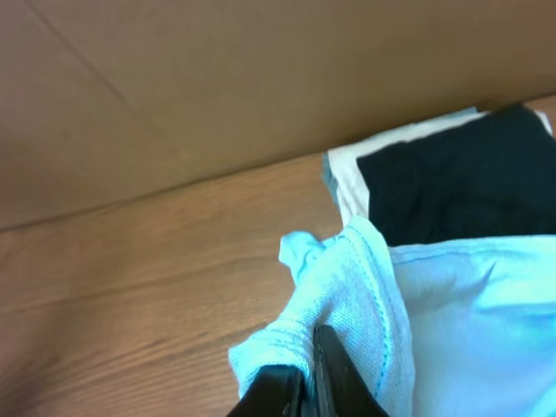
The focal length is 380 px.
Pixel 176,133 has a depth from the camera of 0.548 meters.
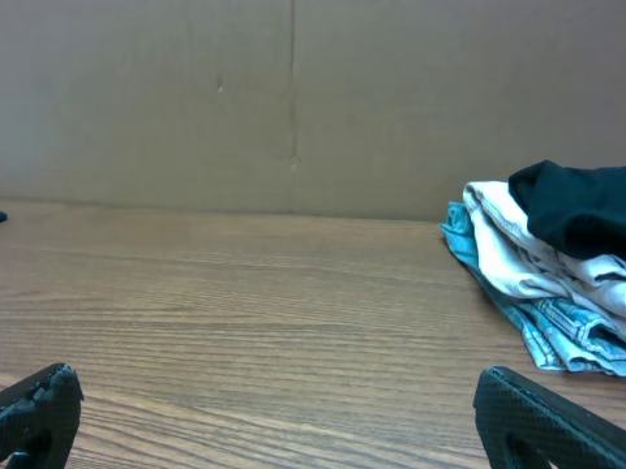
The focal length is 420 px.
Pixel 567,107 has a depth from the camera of 0.536 meters.
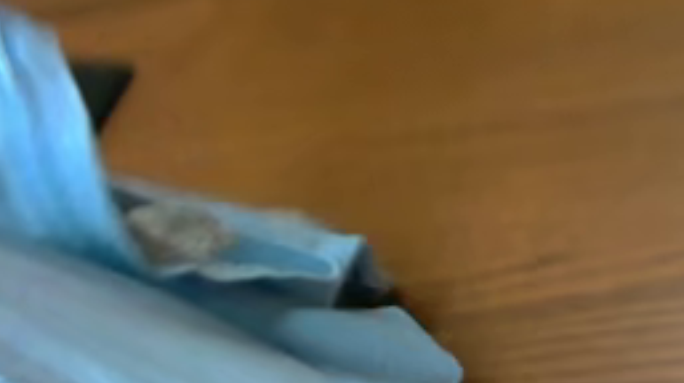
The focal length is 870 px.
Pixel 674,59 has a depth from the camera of 0.466 meters.
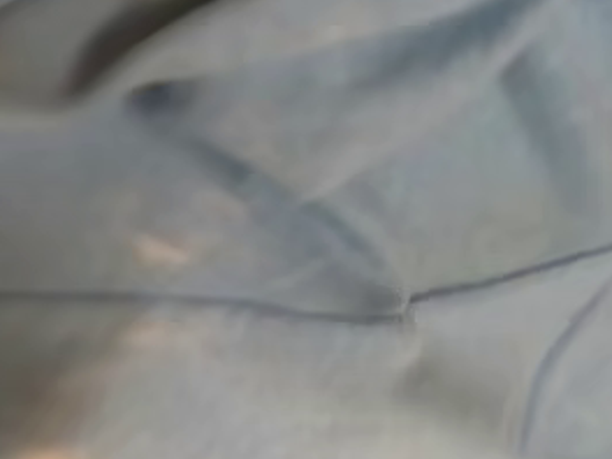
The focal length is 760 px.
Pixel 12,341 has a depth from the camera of 0.146 meters.
